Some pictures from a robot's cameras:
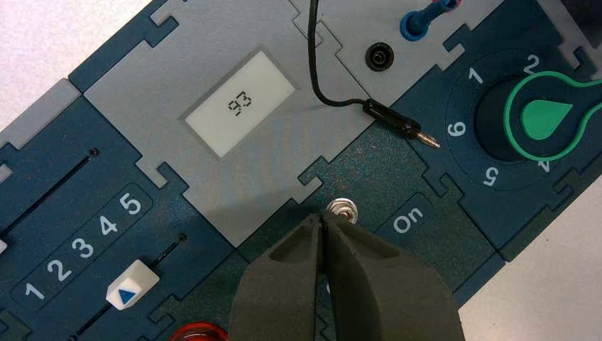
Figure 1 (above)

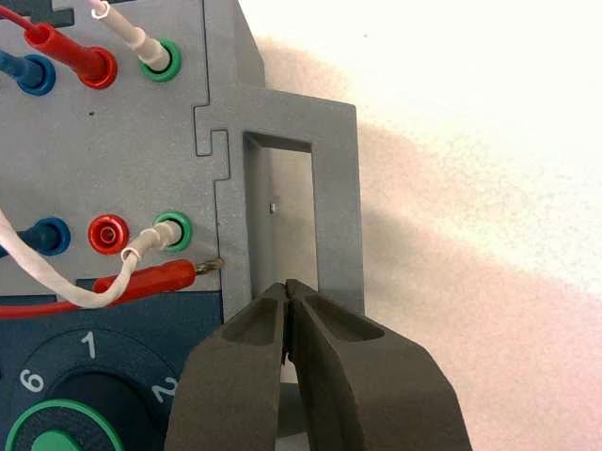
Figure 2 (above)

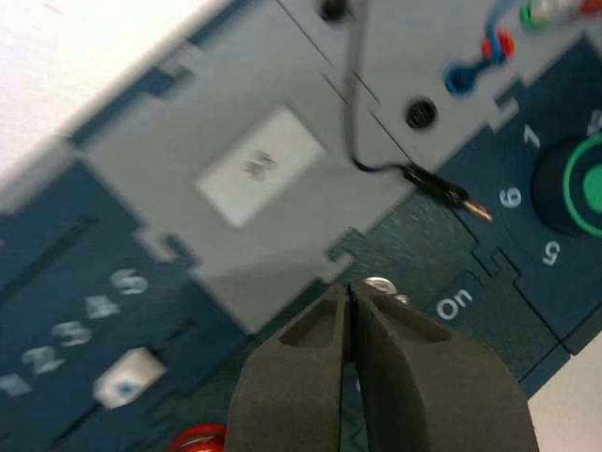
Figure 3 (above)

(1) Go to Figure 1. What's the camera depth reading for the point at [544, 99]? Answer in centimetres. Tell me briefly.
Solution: The depth is 14.0 centimeters.
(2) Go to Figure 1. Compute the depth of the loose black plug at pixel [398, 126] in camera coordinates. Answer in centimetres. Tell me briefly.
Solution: 14.6 centimeters.
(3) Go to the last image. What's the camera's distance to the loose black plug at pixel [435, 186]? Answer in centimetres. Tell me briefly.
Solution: That's 16.5 centimeters.
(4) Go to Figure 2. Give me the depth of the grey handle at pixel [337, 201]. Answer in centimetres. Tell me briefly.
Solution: I'd say 13.0 centimeters.
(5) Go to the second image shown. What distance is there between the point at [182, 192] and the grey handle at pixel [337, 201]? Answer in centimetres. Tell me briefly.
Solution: About 5.1 centimeters apart.
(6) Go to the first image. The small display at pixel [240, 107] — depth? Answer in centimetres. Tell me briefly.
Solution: I'd say 14.5 centimeters.
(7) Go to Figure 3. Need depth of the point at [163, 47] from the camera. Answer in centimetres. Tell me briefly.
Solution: Its depth is about 16.3 centimeters.
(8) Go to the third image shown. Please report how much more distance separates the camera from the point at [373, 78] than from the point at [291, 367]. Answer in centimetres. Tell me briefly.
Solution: Approximately 9.2 centimeters.
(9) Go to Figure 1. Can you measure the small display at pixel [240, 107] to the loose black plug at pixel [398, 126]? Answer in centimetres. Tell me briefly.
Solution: I get 7.5 centimeters.
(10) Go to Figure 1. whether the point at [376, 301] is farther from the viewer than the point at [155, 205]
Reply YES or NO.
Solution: NO
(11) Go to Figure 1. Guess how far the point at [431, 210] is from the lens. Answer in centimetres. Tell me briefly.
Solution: About 16.0 centimeters.
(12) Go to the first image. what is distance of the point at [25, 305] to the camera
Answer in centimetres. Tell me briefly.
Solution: About 14.0 centimeters.
